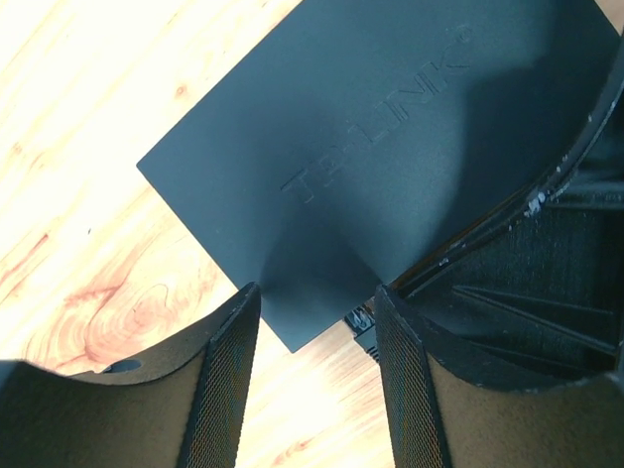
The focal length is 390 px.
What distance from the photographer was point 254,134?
14.5 cm

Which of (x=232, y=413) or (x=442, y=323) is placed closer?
(x=232, y=413)

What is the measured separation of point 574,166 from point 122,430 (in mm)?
102

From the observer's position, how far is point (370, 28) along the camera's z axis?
0.14 meters

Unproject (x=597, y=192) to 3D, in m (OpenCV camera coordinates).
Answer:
(0.066, -0.010, 0.087)

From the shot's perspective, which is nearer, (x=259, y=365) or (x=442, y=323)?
(x=442, y=323)

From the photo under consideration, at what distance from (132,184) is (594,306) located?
185 mm

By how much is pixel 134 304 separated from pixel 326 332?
97 millimetres

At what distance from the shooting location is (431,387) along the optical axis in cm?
7.4

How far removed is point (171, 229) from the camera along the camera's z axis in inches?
7.22

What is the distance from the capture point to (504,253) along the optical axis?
0.401 ft

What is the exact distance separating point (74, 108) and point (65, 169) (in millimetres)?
29

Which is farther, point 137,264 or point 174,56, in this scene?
point 137,264

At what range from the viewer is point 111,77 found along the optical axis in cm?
17.5

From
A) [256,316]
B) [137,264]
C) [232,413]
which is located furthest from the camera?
[137,264]

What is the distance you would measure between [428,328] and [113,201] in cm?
15.8

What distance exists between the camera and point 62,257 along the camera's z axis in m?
0.20

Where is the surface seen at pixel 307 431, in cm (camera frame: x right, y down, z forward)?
(-0.2, 9.9, 19.2)

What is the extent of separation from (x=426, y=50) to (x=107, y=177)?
150 millimetres

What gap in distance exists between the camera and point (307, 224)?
146 millimetres

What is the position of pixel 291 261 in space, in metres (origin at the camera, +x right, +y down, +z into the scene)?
(-0.008, 0.010, 0.149)

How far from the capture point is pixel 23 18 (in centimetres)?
17.6

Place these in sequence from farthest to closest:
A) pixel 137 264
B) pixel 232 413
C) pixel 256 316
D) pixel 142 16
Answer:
pixel 137 264 → pixel 142 16 → pixel 256 316 → pixel 232 413
